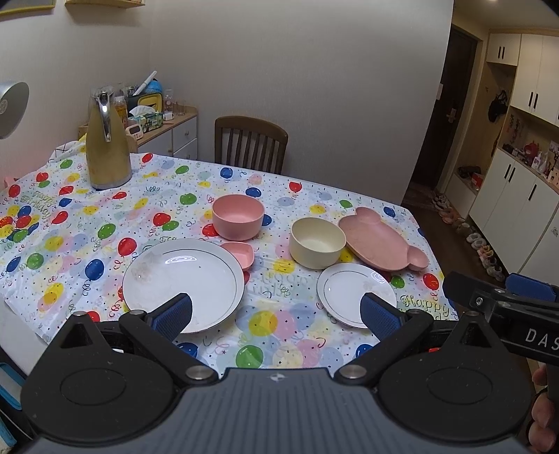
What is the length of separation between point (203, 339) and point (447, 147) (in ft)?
11.05

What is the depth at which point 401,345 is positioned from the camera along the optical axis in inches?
2.80

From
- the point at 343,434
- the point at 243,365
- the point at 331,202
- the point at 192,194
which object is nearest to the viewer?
the point at 343,434

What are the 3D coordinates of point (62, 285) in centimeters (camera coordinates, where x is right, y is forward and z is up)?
(-40.2, 36.1, -9.9)

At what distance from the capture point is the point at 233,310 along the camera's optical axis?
1.209ft

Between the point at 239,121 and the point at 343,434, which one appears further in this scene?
the point at 239,121

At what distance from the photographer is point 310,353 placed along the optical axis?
0.36 m

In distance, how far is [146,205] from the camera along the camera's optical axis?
1.906 feet

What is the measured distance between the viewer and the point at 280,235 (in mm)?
573

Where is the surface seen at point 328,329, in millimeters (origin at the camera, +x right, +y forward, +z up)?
(84, 397, -155)

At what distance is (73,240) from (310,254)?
510 mm

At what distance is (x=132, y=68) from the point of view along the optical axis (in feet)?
3.42

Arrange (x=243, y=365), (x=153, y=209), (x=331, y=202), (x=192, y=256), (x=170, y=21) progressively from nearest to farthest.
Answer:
(x=243, y=365) → (x=192, y=256) → (x=153, y=209) → (x=331, y=202) → (x=170, y=21)

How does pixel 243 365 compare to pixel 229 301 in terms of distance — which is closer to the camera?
pixel 243 365

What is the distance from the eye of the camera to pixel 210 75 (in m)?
1.21

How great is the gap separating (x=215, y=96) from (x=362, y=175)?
37.34 inches

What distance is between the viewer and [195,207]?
2.019 ft

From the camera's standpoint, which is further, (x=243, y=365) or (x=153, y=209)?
(x=153, y=209)

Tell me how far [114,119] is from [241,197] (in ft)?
1.39

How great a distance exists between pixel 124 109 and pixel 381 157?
4.295 ft

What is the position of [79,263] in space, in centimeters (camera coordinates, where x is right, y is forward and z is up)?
(-39.6, 41.4, -6.1)

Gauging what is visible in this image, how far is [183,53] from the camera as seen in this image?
113.3 centimetres

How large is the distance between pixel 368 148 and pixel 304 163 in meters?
0.38
